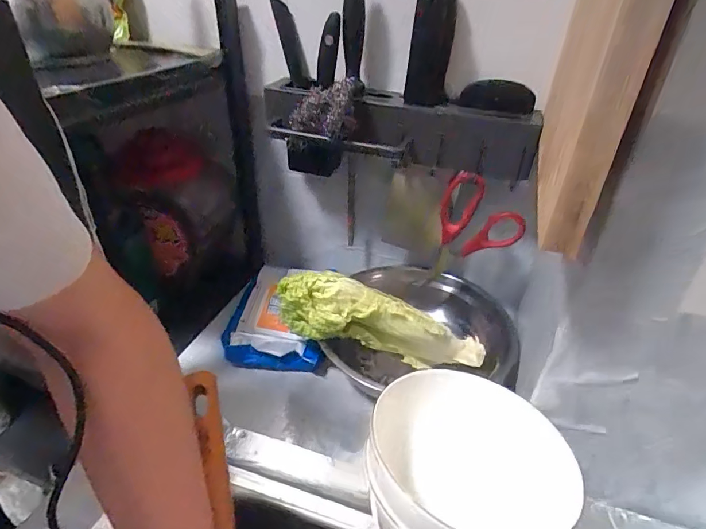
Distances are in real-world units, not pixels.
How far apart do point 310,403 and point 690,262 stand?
1.190ft

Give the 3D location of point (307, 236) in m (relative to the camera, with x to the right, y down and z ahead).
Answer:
(-0.067, -0.042, 0.650)

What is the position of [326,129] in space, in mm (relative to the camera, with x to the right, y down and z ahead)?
(-28, -142, 455)

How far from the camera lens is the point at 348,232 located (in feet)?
1.952

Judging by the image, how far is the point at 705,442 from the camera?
0.322 meters

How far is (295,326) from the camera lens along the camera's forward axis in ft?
1.534

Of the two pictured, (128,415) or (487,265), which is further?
(487,265)

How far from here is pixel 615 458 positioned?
0.359 meters

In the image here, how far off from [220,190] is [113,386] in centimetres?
38.3

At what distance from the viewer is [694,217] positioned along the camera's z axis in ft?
0.805

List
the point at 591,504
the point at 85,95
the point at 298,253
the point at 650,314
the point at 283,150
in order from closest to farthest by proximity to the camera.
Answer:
the point at 650,314, the point at 85,95, the point at 591,504, the point at 283,150, the point at 298,253

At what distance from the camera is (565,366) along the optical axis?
33.3cm

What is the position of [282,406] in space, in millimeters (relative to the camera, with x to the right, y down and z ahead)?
(-77, 154, 471)

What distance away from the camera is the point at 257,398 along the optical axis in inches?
18.88

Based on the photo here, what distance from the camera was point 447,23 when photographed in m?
0.435

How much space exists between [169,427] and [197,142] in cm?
41.6

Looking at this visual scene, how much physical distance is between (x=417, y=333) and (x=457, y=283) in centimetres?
12.6

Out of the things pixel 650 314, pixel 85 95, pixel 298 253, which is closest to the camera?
pixel 650 314

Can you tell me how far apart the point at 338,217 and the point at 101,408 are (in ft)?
1.232

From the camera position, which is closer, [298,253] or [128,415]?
[128,415]

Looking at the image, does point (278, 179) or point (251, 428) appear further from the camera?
point (278, 179)

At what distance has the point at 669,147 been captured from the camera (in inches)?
9.10

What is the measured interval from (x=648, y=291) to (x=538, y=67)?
43.1 cm
